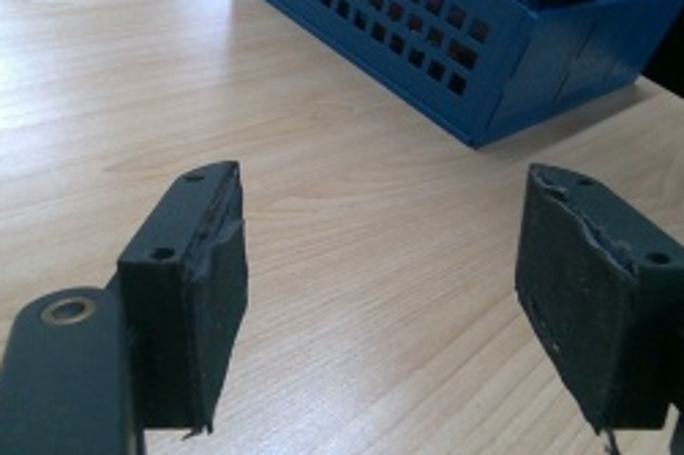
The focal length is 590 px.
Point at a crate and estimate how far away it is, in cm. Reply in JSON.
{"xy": [497, 61], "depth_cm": 33.6}
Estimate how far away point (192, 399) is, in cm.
8.1
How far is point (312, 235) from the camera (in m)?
0.27
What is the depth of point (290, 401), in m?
0.21
